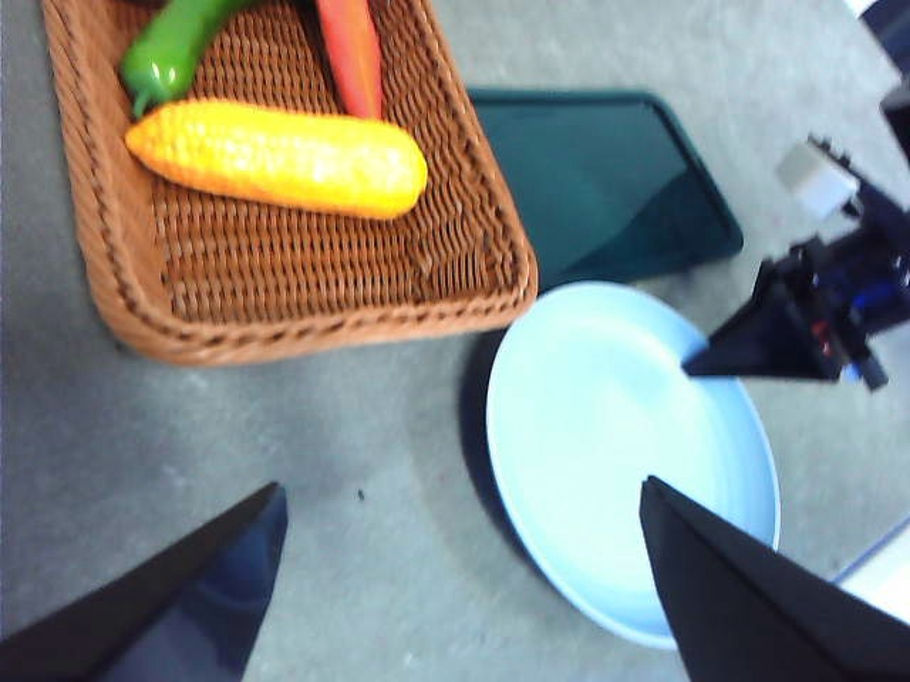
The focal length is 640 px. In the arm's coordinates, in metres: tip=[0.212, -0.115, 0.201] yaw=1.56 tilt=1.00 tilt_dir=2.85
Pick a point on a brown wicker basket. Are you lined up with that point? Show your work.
Brown wicker basket: pixel (286, 299)
Spot straight below the gripper: (288, 641)
Gap right in the image ≈ -0.029 m
Gap up in the image ≈ 0.150 m
Image right, in the arm's axes = (cos(yaw), sin(yaw)) = (cos(1.56), sin(1.56)) = (0.011, 1.000)
Image up, in the arm's axes = (-sin(yaw), cos(yaw)) = (-1.000, 0.011)
Move = gap right * image right + gap up * image up = -0.029 * (0.011, 1.000) + 0.150 * (-1.000, 0.011) = (-0.150, -0.027) m
Target = tip + move = (0.212, -0.115) + (-0.150, -0.027) = (0.062, -0.142) m
Distance to move = sqrt((-0.150)^2 + (-0.027)^2) = 0.152 m
Lined up (within 0.02 m)? 0.152 >= 0.02, so no
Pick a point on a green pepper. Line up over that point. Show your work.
Green pepper: pixel (178, 49)
Spot straight below the gripper: (288, 641)
Gap right in the image ≈ -0.103 m
Gap up in the image ≈ 0.252 m
Image right, in the arm's axes = (cos(yaw), sin(yaw)) = (cos(1.56), sin(1.56)) = (0.011, 1.000)
Image up, in the arm's axes = (-sin(yaw), cos(yaw)) = (-1.000, 0.011)
Move = gap right * image right + gap up * image up = -0.103 * (0.011, 1.000) + 0.252 * (-1.000, 0.011) = (-0.253, -0.100) m
Target = tip + move = (0.212, -0.115) + (-0.253, -0.100) = (-0.041, -0.215) m
Distance to move = sqrt((-0.253)^2 + (-0.100)^2) = 0.272 m
Lined up to begin with (within 0.02 m)? 0.272 >= 0.02, so no
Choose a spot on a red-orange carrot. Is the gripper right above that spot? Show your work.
Red-orange carrot: pixel (351, 49)
Spot straight below the gripper: (288, 641)
Gap right in the image ≈ -0.021 m (as if seen from straight overhead; perspective puts the point's pixel right of the landing spot)
Gap up in the image ≈ 0.299 m
Image right, in the arm's axes = (cos(yaw), sin(yaw)) = (cos(1.56), sin(1.56)) = (0.011, 1.000)
Image up, in the arm's axes = (-sin(yaw), cos(yaw)) = (-1.000, 0.011)
Move = gap right * image right + gap up * image up = -0.021 * (0.011, 1.000) + 0.299 * (-1.000, 0.011) = (-0.299, -0.018) m
Target = tip + move = (0.212, -0.115) + (-0.299, -0.018) = (-0.087, -0.133) m
Distance to move = sqrt((-0.299)^2 + (-0.018)^2) = 0.300 m
Lined up (within 0.02 m)? 0.300 >= 0.02, so no
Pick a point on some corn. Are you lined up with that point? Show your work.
Corn: pixel (277, 158)
Spot straight below the gripper: (288, 641)
Gap right in the image ≈ -0.047 m
Gap up in the image ≈ 0.193 m
Image right, in the arm's axes = (cos(yaw), sin(yaw)) = (cos(1.56), sin(1.56)) = (0.011, 1.000)
Image up, in the arm's axes = (-sin(yaw), cos(yaw)) = (-1.000, 0.011)
Move = gap right * image right + gap up * image up = -0.047 * (0.011, 1.000) + 0.193 * (-1.000, 0.011) = (-0.194, -0.045) m
Target = tip + move = (0.212, -0.115) + (-0.194, -0.045) = (0.018, -0.160) m
Distance to move = sqrt((-0.194)^2 + (-0.045)^2) = 0.199 m
Lined up (within 0.02 m)? 0.199 >= 0.02, so no
